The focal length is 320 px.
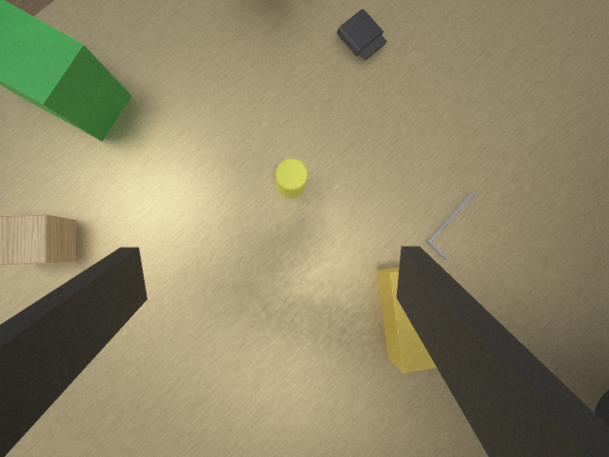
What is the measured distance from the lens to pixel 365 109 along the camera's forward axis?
35.8 centimetres

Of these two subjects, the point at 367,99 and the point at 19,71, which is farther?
the point at 367,99

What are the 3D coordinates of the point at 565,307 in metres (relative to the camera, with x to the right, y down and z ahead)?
(0.294, 0.088, 0.356)

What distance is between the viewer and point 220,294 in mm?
330

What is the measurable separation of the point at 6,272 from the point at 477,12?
23.28 inches

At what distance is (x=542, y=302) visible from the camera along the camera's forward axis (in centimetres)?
35.5

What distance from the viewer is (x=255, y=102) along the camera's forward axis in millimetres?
350

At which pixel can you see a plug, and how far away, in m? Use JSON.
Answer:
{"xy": [362, 34], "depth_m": 0.352}

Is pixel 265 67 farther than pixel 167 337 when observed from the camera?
Yes

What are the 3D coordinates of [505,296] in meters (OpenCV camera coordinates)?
(0.224, 0.076, 0.352)

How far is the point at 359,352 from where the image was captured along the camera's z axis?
13.21 inches

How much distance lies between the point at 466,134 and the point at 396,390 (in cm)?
29.5

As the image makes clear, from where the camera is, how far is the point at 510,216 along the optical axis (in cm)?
36.0

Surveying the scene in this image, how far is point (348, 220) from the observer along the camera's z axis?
0.346 meters

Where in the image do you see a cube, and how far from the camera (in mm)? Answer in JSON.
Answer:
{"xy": [37, 239], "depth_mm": 281}

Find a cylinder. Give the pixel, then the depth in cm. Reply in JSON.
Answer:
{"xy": [291, 178], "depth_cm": 29.6}

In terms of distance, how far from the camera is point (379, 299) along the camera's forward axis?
1.121 feet

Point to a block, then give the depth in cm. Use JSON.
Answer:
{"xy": [400, 327], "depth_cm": 29.8}

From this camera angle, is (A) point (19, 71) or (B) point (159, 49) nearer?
(A) point (19, 71)

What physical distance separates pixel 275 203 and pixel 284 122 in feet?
0.299

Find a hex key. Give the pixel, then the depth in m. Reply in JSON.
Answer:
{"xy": [445, 224], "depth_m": 0.349}

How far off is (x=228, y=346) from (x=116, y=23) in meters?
0.368
